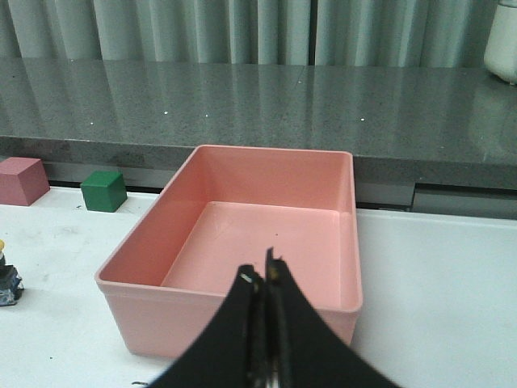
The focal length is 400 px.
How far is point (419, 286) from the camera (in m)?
0.49
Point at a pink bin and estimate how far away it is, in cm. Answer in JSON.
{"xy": [236, 202], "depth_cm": 65.4}
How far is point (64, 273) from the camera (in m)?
0.52
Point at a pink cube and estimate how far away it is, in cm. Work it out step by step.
Location: (24, 182)
Edges: (25, 158), (25, 204)
Apparent size = 204 - 158 = 46 px
True size: about 8.2 cm
Depth = focal length * true size / apparent size = 400 * 8.2 / 46 = 71.3 cm
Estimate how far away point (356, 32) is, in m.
1.11
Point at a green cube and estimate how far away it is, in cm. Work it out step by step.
Location: (102, 189)
Edges: (103, 171), (103, 211)
Apparent size = 211 - 171 = 40 px
True size: about 6.6 cm
Depth = focal length * true size / apparent size = 400 * 6.6 / 40 = 66.0 cm
